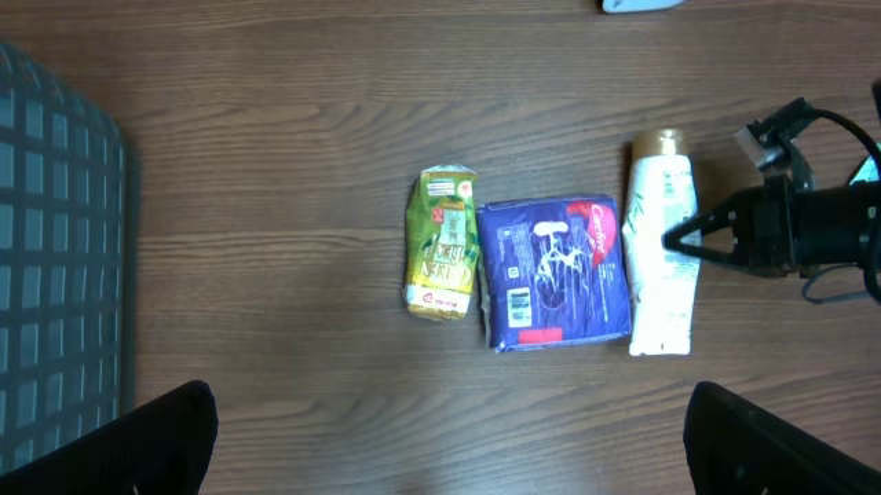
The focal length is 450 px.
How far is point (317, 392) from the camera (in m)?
0.424
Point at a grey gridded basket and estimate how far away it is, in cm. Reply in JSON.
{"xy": [69, 172], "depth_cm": 32.8}
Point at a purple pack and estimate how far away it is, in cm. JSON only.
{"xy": [555, 303], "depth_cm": 37.7}
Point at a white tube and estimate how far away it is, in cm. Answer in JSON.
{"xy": [662, 200], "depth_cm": 40.8}
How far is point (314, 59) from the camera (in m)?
0.439
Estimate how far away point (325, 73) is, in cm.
43.9
